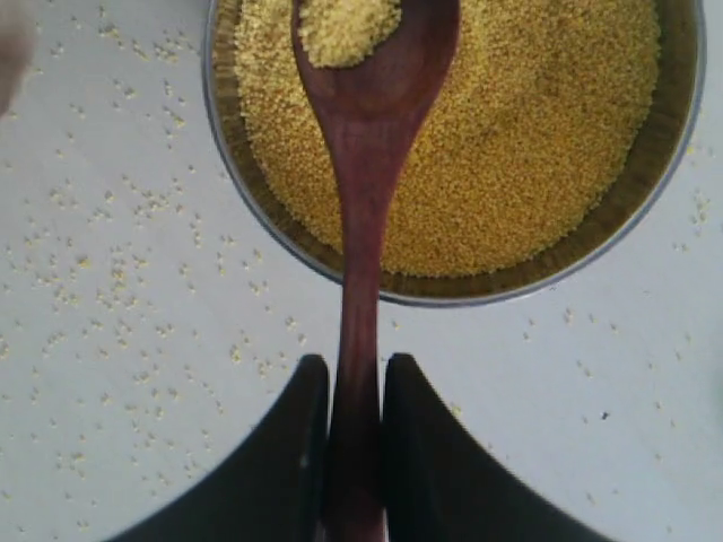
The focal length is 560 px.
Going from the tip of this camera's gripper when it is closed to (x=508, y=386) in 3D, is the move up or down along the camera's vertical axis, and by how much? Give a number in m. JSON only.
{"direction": "down", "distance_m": 0.024}

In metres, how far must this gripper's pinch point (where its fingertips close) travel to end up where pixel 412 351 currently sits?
0.110

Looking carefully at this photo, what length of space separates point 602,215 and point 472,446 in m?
0.109

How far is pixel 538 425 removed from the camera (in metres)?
0.227

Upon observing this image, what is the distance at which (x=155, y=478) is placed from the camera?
9.32 inches

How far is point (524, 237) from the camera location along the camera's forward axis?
0.178 m

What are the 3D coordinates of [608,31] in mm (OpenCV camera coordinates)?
(75, -65, 169)

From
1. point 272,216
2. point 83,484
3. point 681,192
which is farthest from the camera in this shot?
point 83,484

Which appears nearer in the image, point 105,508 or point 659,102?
point 659,102

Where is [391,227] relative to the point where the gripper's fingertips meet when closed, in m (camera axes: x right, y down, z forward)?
(0.011, -0.039, 0.060)

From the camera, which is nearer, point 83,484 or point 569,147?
point 569,147

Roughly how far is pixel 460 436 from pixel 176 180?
0.579 ft

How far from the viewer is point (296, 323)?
0.752 ft

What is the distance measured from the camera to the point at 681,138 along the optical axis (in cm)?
15.4

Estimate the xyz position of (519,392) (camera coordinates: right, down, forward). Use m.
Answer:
(0.065, 0.058, 0.226)

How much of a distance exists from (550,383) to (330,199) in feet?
0.395

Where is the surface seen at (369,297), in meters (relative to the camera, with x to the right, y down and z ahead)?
(0.002, 0.009, 0.103)

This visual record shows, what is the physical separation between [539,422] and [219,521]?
191mm

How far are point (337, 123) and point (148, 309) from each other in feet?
0.522

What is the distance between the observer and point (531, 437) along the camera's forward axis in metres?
0.227

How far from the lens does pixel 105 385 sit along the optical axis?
23.5 cm

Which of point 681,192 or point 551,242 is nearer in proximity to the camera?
point 551,242

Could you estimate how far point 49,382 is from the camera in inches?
9.30

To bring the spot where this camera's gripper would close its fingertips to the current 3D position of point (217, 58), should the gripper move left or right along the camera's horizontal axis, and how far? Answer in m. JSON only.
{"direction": "left", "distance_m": 0.041}

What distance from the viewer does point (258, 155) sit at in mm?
179

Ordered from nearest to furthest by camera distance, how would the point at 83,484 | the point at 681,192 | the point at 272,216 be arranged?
the point at 272,216 → the point at 681,192 → the point at 83,484

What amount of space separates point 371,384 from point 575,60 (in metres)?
0.128
